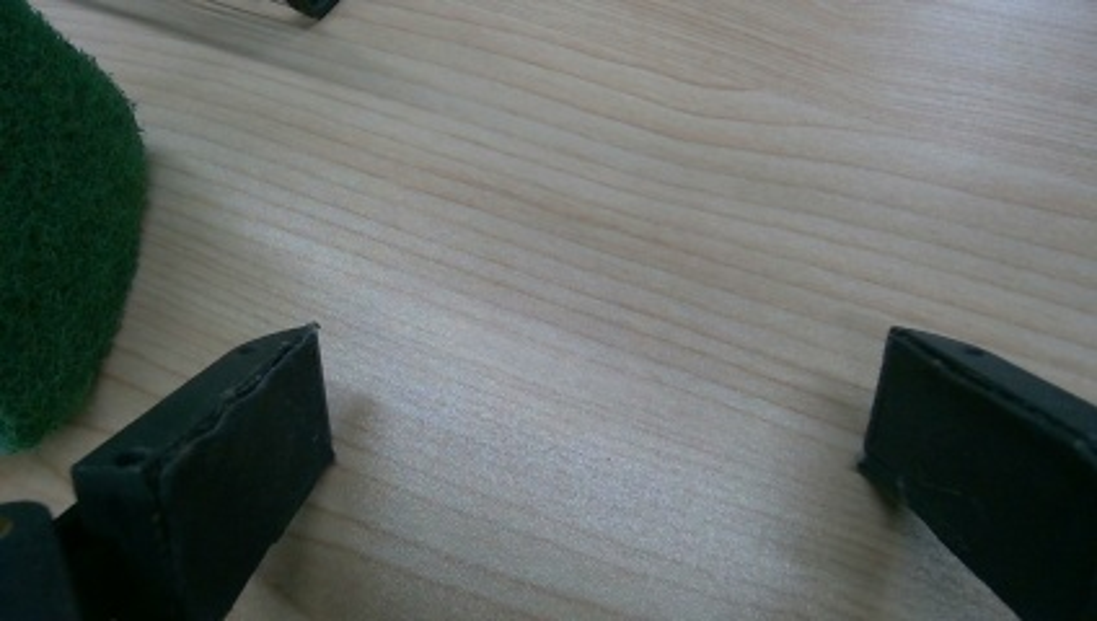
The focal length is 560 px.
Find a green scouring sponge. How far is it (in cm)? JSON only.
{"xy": [71, 135], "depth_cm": 9.8}
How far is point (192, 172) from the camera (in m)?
0.124
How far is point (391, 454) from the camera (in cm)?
9.6
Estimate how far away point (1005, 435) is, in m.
0.062
